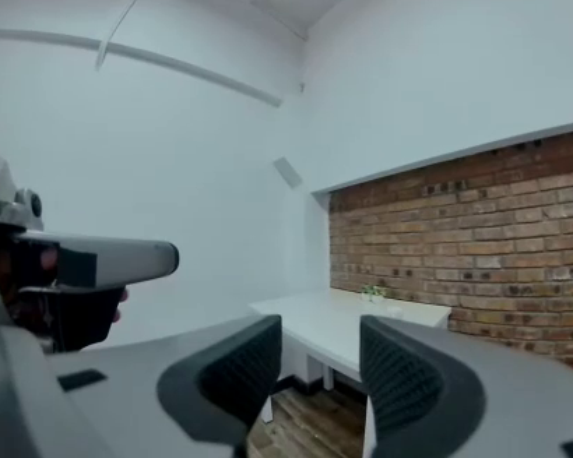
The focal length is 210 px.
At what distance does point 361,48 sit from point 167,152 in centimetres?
140.6

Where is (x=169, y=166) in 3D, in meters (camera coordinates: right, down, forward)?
(-0.663, -0.335, 1.106)

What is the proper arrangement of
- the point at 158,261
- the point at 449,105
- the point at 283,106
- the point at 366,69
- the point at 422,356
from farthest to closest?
the point at 283,106
the point at 366,69
the point at 449,105
the point at 158,261
the point at 422,356

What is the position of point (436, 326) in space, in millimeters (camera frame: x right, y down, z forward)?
(549, 382, 645)

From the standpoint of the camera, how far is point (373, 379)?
89 mm

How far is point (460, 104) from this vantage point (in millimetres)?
604

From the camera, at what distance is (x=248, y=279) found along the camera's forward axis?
1.315 meters

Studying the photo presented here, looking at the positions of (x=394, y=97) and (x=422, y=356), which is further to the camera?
(x=394, y=97)

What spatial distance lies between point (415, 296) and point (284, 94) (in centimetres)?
168.9

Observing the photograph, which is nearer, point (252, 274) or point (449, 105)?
point (449, 105)

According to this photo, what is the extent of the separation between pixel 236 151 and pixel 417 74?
114.5 cm

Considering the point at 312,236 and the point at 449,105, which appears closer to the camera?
the point at 449,105

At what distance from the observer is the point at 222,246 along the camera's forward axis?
1248 millimetres

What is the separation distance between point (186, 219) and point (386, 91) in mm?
1308

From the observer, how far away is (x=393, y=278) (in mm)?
1028

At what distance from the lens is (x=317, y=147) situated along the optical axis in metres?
1.395

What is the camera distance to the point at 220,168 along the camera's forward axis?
1265mm

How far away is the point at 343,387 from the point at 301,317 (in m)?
1.007

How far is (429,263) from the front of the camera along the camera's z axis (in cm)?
86.4

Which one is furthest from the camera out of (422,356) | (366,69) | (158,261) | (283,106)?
(283,106)

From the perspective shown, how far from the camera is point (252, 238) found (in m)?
1.350

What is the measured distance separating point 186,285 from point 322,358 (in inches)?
32.77

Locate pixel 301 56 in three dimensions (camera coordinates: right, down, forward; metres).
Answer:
(0.091, -1.641, 1.645)
